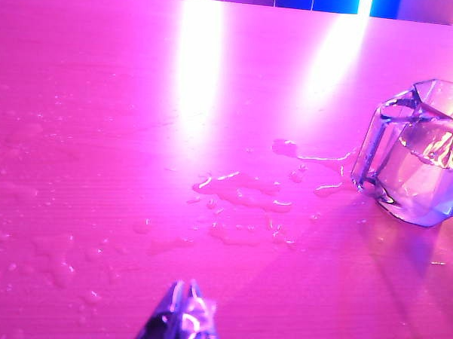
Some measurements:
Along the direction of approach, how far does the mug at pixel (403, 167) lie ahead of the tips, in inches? It's 6.8 inches.
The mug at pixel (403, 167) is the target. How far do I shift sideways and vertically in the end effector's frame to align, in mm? It's 155 millimeters to the right and 59 millimeters down.
